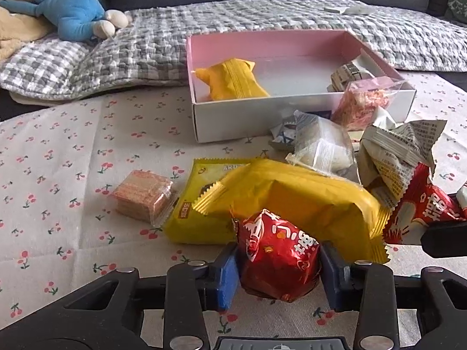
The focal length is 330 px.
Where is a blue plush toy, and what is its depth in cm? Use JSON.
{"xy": [68, 4], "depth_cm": 56.0}
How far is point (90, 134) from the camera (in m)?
0.335
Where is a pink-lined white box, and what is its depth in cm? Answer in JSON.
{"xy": [238, 119], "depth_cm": 31.2}
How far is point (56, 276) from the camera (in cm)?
18.0
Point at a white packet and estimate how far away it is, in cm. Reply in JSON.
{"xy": [323, 144], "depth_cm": 22.5}
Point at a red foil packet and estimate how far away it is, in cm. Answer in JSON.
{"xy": [277, 257], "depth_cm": 12.5}
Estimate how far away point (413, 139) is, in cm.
22.4
